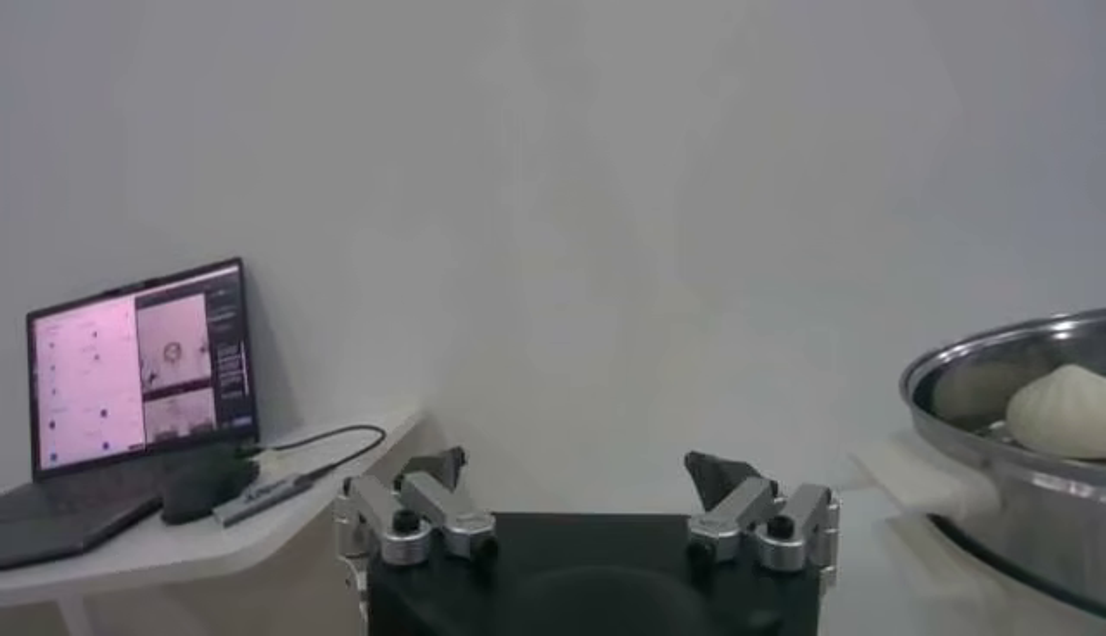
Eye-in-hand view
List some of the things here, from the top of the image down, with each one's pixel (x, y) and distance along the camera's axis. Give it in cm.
laptop: [128, 386], 79.8 cm
white steamed bun: [1061, 413], 38.3 cm
black computer mouse: [192, 493], 53.1 cm
stainless steel pot: [1049, 522], 27.3 cm

